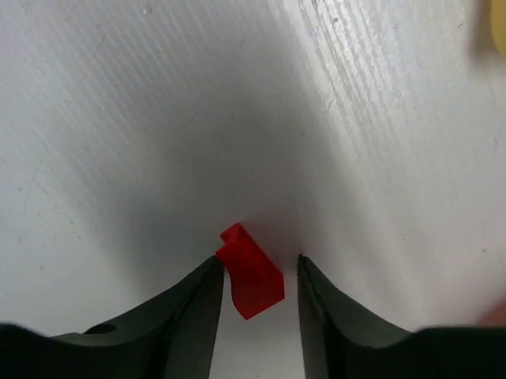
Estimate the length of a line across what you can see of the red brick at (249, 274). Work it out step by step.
True size ≈ 3.5 cm
Edges: (224, 231), (268, 307)
Size in pixels = √((268 - 224)² + (307 - 231)²) = 88 px
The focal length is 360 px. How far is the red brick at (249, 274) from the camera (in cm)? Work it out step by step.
Depth = focal length × true size / size in pixels = 360 × 3.5 / 88 = 14.3 cm
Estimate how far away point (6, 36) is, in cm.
11.2
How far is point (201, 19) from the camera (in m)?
0.11
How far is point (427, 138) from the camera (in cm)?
12.9
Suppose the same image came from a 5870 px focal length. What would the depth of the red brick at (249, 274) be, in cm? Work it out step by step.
Depth = focal length × true size / size in pixels = 5870 × 3.5 / 88 = 233.5 cm
